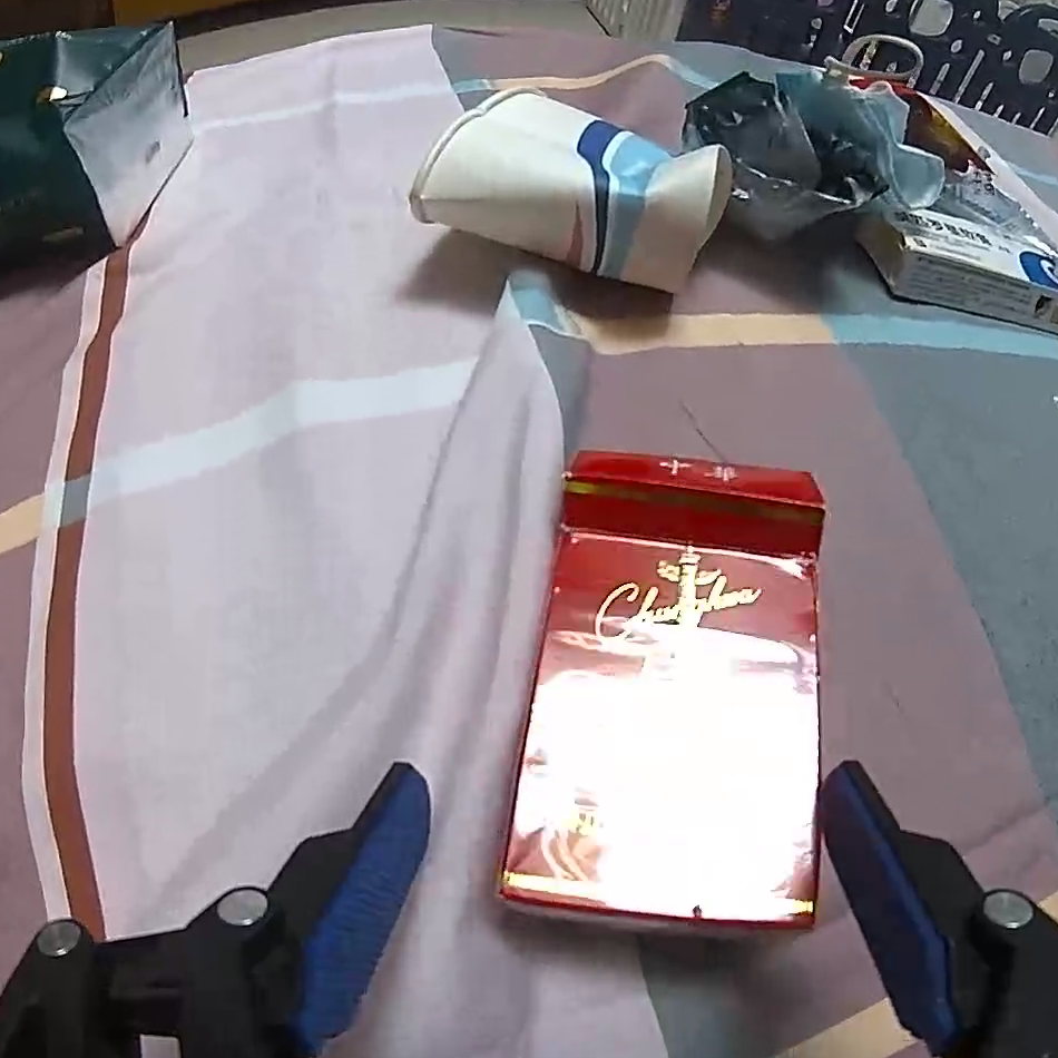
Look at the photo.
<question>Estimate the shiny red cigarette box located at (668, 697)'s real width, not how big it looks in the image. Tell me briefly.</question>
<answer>5 centimeters</answer>
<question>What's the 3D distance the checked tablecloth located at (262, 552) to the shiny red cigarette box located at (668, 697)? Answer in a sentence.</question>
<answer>It comes to 10 centimeters.</answer>
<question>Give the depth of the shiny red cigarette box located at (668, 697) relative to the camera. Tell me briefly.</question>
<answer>Maybe 13 centimeters.</answer>
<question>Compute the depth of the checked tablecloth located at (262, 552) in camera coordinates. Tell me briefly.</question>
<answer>Roughly 15 centimeters.</answer>
